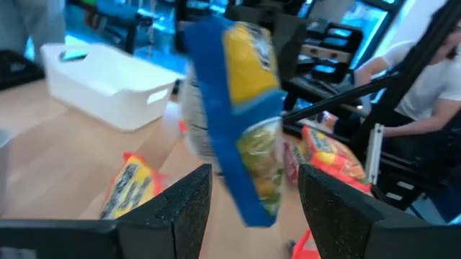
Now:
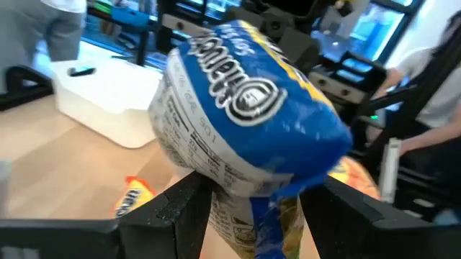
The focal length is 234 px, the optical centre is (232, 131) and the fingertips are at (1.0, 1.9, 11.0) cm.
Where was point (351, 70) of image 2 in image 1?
[335, 37]
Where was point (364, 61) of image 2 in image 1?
[345, 28]
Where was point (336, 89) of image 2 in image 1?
[326, 54]
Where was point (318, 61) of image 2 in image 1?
[307, 35]
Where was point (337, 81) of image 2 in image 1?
[325, 48]
